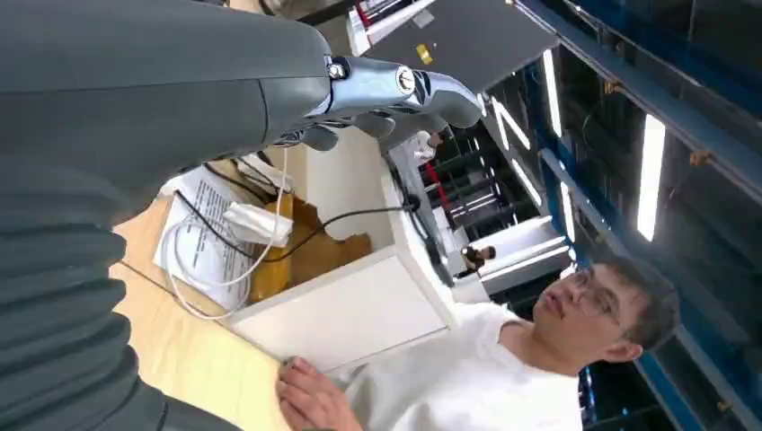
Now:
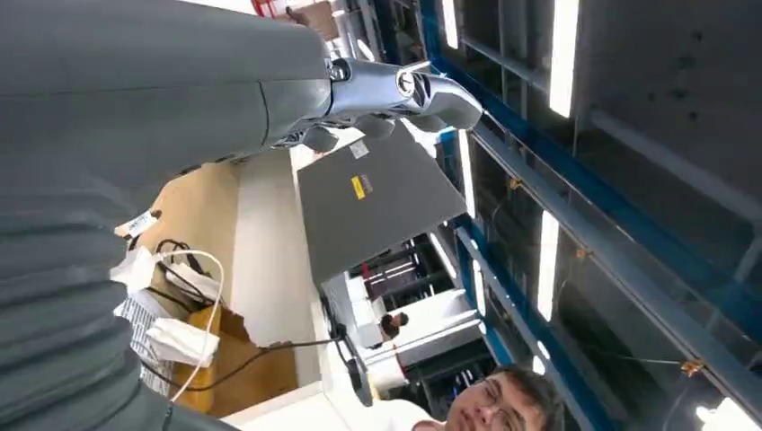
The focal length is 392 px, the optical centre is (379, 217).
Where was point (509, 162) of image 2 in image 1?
[604, 62]
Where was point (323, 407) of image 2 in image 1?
[398, 270]
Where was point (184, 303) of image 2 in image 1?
[258, 194]
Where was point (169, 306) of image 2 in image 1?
[242, 194]
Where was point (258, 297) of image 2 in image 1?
[333, 201]
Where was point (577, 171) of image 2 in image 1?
[693, 59]
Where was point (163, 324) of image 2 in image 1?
[237, 208]
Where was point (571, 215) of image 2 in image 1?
[683, 115]
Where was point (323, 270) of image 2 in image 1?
[390, 140]
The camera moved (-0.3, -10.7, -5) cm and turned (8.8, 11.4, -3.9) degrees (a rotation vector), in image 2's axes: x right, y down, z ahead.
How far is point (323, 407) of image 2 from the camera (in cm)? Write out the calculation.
Match in image 1: (398, 270)
Lens distortion: small
Corrected for the turn = (398, 270) rotated by (-8.8, -11.4, 3.9) degrees = (313, 333)
Shift in y = 333 − 407 = -74 px
Pixels from centre = 333 − 217 = 116 px
Depth = (focal length × move down − pixels from centre × move ahead) / shift = (392 × (-10.7) − 116 × (-5)) / (-74) = (-4194.4 − (-580)) / (-74) = -3614.4 / (-74) = 48.8 cm
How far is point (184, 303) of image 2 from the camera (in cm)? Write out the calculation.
Match in image 1: (258, 194)
Lens distortion: small
Corrected for the turn = (258, 194) rotated by (-8.8, -11.4, 3.9) degrees = (165, 243)
Shift in y = 243 − 303 = -60 px
Pixels from centre = 243 − 217 = 26 px
Depth = (focal length × move down − pixels from centre × move ahead) / shift = (392 × (-10.7) − 26 × (-5)) / (-60) = (-4194.4 − (-130)) / (-60) = -4064.4 / (-60) = 67.7 cm
